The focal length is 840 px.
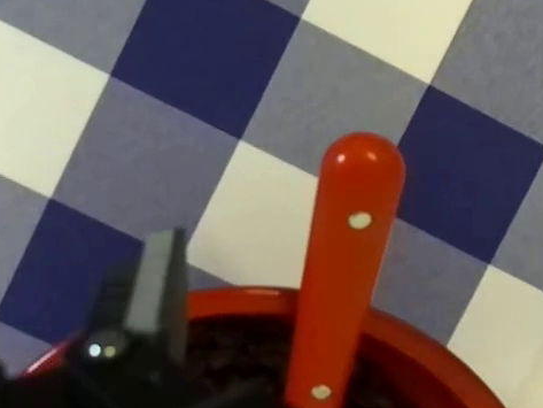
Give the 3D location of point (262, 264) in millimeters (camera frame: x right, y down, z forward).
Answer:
(-3, 19, 262)

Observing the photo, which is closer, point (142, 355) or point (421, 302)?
point (142, 355)

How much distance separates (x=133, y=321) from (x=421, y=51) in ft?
0.532

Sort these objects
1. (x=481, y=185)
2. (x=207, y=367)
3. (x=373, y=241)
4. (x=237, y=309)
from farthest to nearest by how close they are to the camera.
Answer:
1. (x=481, y=185)
2. (x=207, y=367)
3. (x=237, y=309)
4. (x=373, y=241)

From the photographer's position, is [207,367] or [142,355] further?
[207,367]

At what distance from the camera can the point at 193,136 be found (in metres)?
0.254

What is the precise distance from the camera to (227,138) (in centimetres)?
25.5

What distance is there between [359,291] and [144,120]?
9.1cm

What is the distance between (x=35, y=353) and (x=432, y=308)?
0.409ft

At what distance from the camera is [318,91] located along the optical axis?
256mm

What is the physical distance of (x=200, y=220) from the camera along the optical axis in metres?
0.258

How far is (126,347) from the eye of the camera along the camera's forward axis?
4.50 inches

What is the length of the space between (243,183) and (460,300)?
0.260ft

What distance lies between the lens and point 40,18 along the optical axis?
24.4cm

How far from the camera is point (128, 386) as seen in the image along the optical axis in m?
0.108

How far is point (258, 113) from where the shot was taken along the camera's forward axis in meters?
0.255

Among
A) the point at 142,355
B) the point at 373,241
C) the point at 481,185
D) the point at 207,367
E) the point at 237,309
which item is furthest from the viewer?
the point at 481,185

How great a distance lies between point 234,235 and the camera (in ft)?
0.854

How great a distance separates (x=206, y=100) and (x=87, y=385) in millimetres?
154

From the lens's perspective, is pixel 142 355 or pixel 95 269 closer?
pixel 142 355

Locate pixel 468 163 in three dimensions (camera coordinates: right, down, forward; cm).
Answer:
(6.2, -1.3, 26.5)

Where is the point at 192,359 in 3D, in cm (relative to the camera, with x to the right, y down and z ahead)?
(-2.2, 4.4, 24.0)

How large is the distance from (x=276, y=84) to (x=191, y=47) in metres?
0.028
